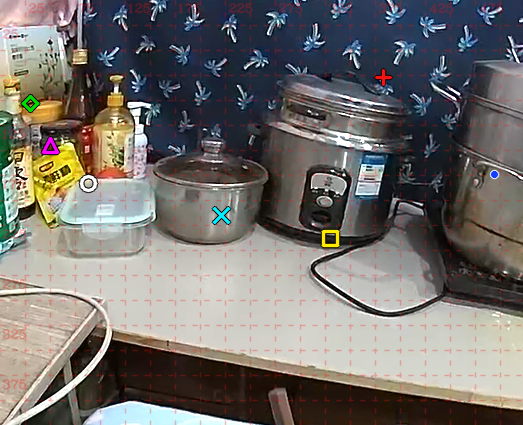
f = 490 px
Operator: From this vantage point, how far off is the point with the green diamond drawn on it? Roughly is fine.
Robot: 93 cm.
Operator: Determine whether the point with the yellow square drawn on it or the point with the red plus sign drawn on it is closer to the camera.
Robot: The point with the yellow square drawn on it.
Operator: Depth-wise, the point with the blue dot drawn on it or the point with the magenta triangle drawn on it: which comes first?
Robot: The point with the blue dot drawn on it.
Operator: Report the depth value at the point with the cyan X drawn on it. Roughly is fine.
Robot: 78 cm.
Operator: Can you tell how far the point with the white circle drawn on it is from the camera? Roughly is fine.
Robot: 81 cm.
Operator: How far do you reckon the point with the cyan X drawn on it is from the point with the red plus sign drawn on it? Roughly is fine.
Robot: 46 cm.
